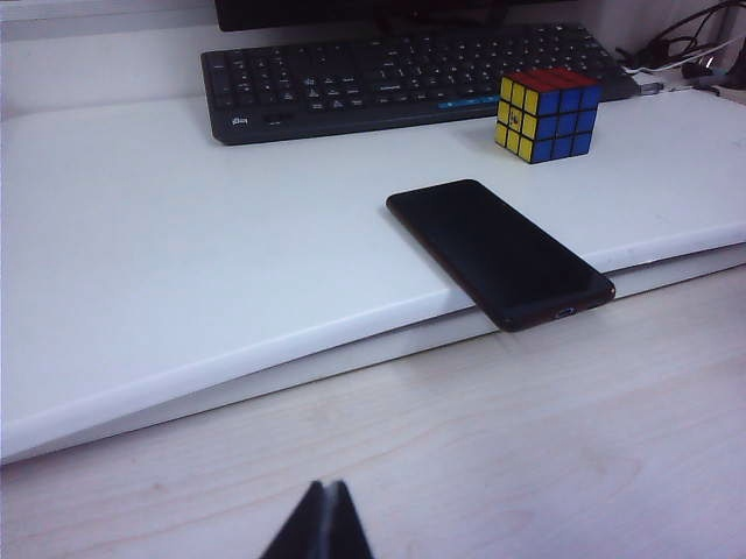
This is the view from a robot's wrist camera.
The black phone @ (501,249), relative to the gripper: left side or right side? Right
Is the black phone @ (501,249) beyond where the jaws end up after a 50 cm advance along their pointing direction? No
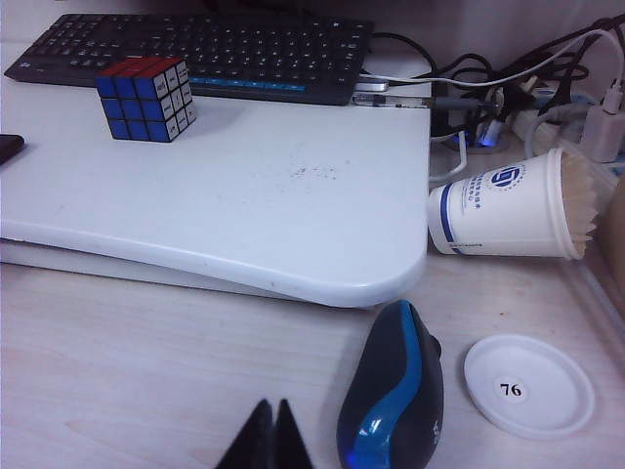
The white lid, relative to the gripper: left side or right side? Right
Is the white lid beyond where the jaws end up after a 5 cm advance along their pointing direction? Yes
